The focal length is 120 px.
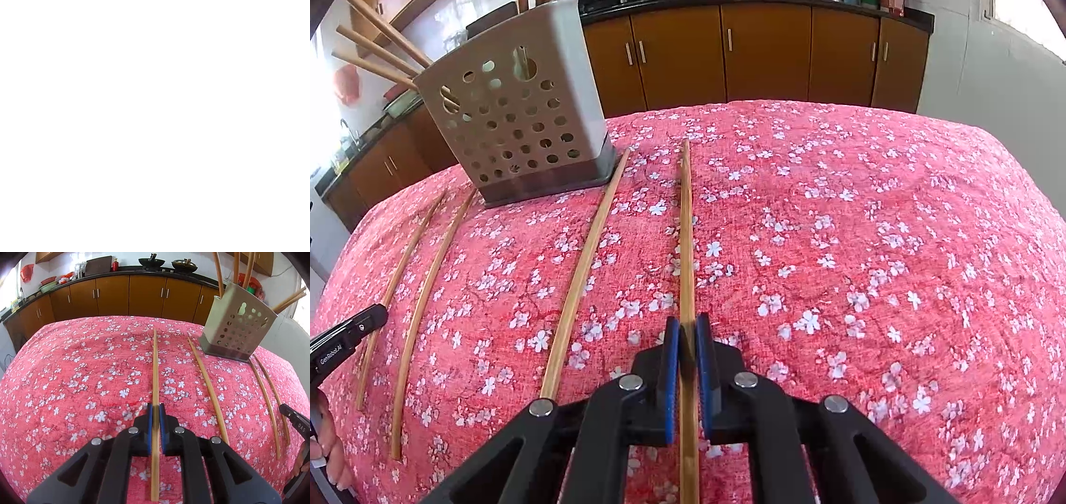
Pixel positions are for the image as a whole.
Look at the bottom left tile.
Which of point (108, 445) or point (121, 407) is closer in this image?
point (108, 445)

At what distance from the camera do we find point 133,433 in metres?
0.073

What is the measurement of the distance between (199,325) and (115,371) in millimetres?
253

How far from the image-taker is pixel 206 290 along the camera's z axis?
929mm

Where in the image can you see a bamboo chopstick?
[155, 368]

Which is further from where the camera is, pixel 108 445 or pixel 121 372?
pixel 121 372

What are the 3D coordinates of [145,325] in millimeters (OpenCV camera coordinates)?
(-21, -116, 245)

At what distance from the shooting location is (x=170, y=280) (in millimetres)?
889

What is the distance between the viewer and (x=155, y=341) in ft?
0.671

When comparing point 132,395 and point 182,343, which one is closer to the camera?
point 132,395

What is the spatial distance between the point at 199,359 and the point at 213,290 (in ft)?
4.286

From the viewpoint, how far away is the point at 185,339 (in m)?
0.228

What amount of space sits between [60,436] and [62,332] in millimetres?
252

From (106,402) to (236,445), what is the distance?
0.165 metres

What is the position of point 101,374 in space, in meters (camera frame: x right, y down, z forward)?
(-0.071, -0.006, 0.149)

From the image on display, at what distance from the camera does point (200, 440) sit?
0.070 meters

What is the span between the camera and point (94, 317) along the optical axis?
0.862 ft

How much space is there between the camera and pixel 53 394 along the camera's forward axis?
0.387ft

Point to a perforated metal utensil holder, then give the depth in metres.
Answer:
(238,333), 0.165 metres
